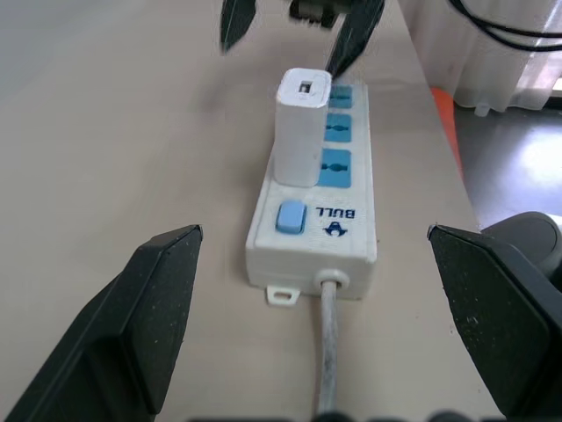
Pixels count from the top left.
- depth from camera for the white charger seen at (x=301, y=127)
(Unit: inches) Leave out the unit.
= 6.1
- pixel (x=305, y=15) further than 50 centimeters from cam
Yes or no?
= No.
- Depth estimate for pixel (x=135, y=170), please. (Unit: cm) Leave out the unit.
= 23.7
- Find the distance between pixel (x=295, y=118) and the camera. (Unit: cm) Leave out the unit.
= 15.1
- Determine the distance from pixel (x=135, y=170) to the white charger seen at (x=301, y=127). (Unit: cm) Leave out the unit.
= 13.7
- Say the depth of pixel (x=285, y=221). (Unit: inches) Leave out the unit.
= 6.2
